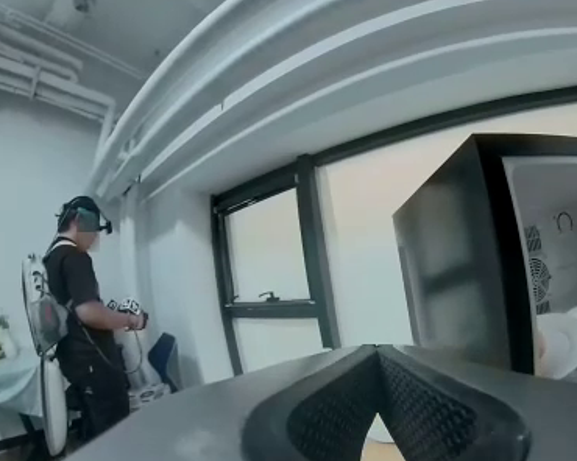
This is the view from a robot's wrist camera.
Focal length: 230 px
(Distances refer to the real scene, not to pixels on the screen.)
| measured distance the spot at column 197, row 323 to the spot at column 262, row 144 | 1.3 metres |
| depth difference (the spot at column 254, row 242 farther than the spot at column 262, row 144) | 0.4 metres |
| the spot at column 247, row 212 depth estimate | 1.7 metres |
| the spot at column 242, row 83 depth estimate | 1.0 metres |
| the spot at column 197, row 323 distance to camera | 1.6 metres |
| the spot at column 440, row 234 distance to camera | 0.2 metres |
